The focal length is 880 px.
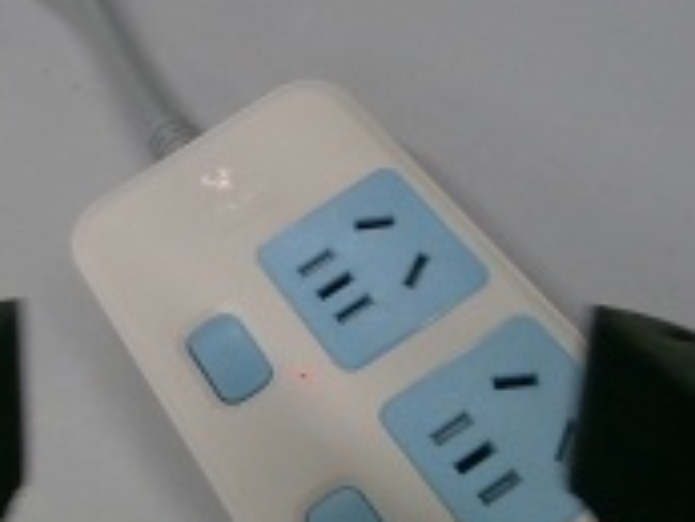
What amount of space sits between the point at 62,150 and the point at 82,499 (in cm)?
9.6

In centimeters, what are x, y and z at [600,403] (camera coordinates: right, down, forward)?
(2.7, 1.6, 9.9)

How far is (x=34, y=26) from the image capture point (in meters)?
0.253

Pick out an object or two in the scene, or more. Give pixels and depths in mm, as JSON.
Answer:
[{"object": "strip", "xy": [387, 431], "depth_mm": 155}]

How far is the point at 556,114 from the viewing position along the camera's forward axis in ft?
0.725

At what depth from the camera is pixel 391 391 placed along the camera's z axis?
0.522 ft

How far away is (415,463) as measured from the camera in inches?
6.00

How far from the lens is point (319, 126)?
190 mm

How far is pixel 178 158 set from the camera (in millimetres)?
189

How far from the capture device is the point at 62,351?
19.9 centimetres

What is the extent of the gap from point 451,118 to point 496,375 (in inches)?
3.34

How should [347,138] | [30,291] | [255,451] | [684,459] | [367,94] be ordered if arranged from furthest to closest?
[367,94]
[30,291]
[347,138]
[255,451]
[684,459]

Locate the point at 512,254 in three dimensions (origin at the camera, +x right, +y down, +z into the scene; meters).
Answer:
(0.036, -0.001, 0.204)

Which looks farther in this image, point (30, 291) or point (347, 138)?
point (30, 291)

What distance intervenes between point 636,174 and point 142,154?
120 mm

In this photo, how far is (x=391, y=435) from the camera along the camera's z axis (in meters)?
0.155

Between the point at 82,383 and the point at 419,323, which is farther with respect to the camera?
the point at 82,383

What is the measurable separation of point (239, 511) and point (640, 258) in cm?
10.6
